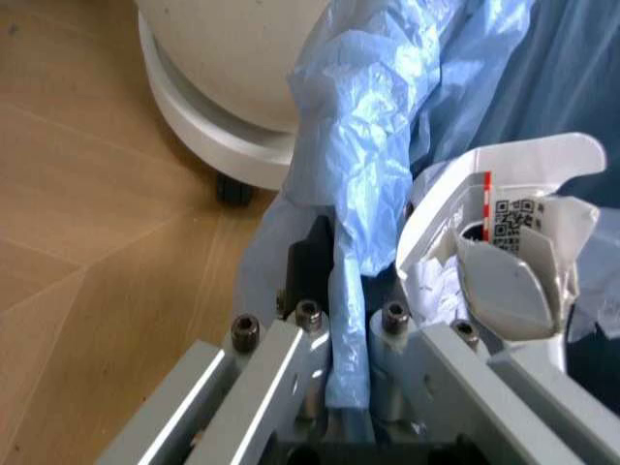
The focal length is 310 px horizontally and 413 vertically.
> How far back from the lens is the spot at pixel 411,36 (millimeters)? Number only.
119
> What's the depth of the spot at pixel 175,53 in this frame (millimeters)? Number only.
316
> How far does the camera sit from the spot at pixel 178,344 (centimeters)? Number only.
38.4
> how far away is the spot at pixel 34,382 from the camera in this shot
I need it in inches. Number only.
13.6
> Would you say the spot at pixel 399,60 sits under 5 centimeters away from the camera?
no
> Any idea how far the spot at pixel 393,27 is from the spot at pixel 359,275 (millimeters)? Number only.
72
